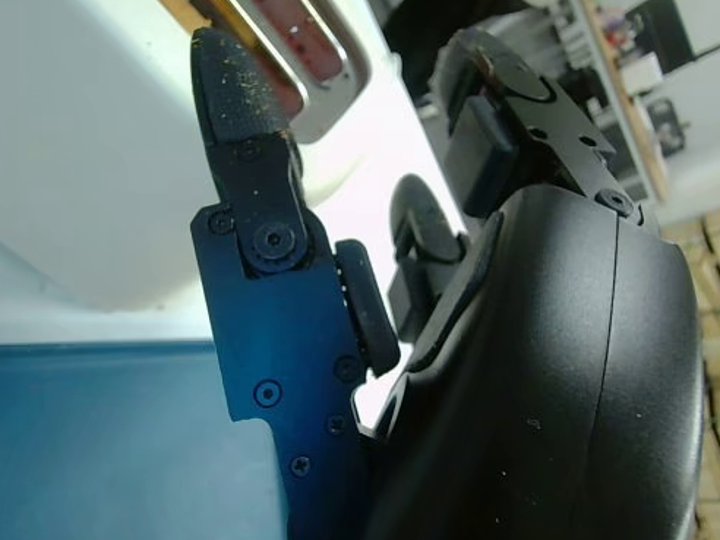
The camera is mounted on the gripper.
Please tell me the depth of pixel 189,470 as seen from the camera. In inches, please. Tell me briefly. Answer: Close to 9.6 in.
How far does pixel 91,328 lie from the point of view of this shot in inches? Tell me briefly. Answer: About 9.3 in from the camera.
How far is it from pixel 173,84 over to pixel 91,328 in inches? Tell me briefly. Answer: Estimated: 6.1 in.
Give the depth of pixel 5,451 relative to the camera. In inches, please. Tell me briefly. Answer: Around 7.6 in.
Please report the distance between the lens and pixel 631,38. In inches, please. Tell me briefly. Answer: Maybe 122.2 in.
